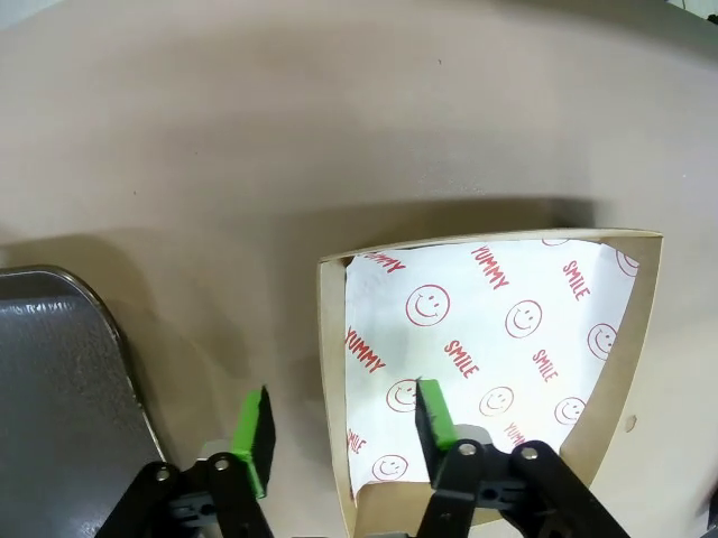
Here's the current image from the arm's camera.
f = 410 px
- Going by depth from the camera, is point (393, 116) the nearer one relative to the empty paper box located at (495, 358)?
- Yep
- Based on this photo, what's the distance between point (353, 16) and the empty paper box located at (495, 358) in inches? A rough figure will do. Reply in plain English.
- 6 inches
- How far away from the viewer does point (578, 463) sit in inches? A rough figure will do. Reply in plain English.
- It's roughly 7 inches from the lens.
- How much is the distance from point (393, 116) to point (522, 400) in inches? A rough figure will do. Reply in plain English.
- Approximately 6 inches.
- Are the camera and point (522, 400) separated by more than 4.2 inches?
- Yep
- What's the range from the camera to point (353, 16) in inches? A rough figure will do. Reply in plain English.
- Maybe 5 inches.
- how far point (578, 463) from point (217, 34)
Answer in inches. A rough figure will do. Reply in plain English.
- They're about 10 inches apart.
